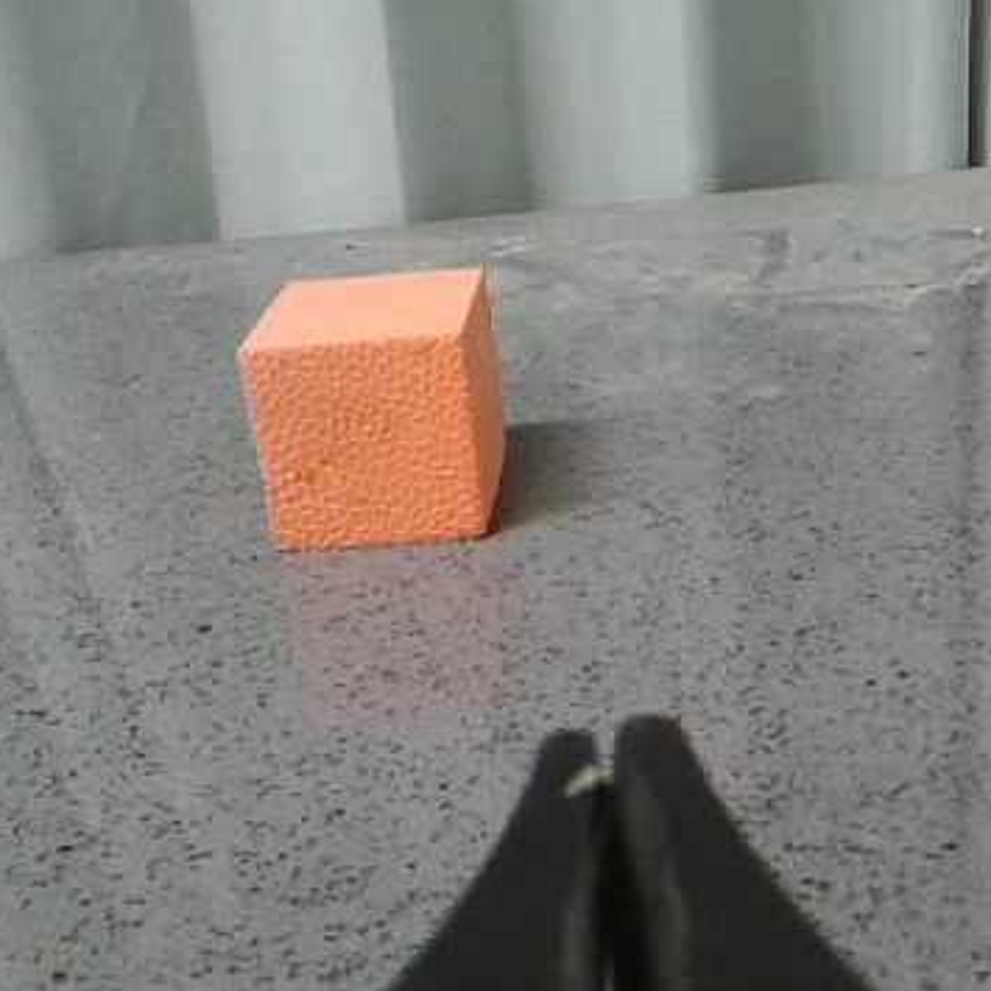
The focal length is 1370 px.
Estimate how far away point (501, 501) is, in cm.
40.3
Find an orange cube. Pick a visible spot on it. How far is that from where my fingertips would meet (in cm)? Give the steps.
Where the fingertips would meet: pixel (640, 830), depth: about 11.7 cm
Orange cube: pixel (369, 372), depth: about 35.9 cm
Ahead = object depth - fingertip depth = 35.9 - 11.7 = 24.2 cm
Right of the fingertips: about -6.5 cm
Down from the fingertips: about -5.3 cm
Distance = sqrt(ahead^2 + right^2 + down^2) = sqrt(24.2^2 + (-6.5)^2 + (-5.3)^2) = 25.6 cm
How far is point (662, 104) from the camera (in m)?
0.71
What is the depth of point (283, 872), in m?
0.26
